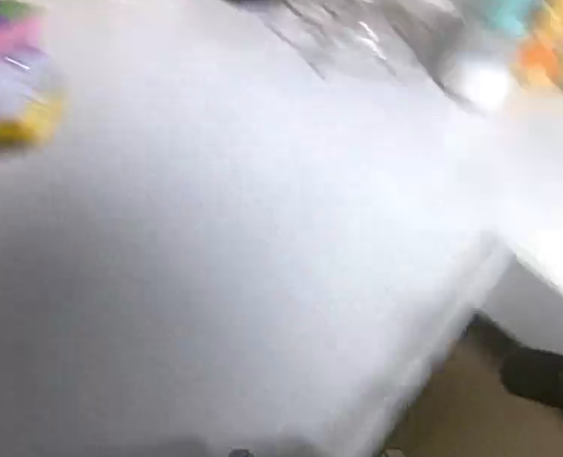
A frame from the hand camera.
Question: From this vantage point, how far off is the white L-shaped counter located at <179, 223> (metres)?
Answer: 0.257 m

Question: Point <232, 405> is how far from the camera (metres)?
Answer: 0.194 m

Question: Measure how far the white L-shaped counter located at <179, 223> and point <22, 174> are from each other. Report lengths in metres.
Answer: 0.085 m

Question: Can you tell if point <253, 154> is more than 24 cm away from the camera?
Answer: Yes

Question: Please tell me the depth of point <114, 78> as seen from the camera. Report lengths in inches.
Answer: 13.5 in

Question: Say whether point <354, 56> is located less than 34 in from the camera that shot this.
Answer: Yes

